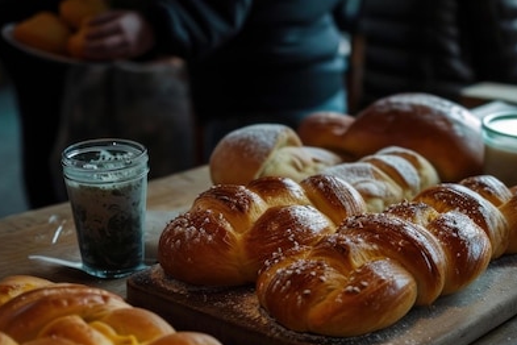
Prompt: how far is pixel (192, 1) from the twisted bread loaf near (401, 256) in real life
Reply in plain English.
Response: The 3D distance between the twisted bread loaf near (401, 256) and pixel (192, 1) comes to 0.83 m.

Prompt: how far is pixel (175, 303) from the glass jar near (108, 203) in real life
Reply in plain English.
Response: The 3D distance between the glass jar near (108, 203) and pixel (175, 303) comes to 0.13 m.

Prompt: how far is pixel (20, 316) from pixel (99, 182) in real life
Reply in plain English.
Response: The 3D distance between pixel (99, 182) and pixel (20, 316) comes to 0.22 m.

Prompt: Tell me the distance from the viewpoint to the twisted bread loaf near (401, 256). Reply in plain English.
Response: In camera coordinates, the twisted bread loaf near (401, 256) has a depth of 1.14 m.

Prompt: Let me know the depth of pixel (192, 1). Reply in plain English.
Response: Measured from the camera, pixel (192, 1) is 1.86 m away.

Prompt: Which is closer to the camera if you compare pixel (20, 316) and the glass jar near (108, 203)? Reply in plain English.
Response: When pixel (20, 316) and the glass jar near (108, 203) are compared by distance to the camera, the closer is pixel (20, 316).

